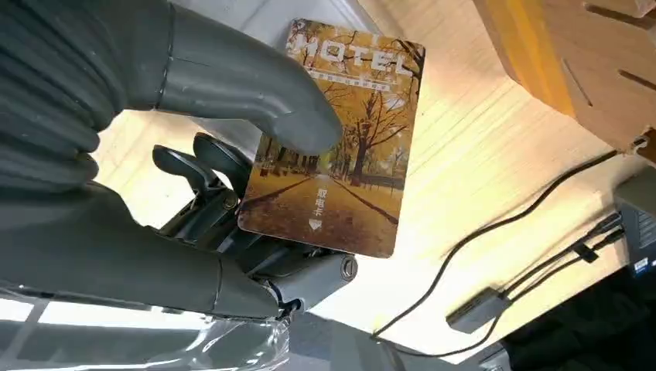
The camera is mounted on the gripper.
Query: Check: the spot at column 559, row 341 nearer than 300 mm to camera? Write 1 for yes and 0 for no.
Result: 0
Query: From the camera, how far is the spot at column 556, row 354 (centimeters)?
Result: 66 cm
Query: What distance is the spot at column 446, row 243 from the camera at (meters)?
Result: 0.35 m
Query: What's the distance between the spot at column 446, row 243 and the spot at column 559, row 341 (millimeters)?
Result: 532 mm
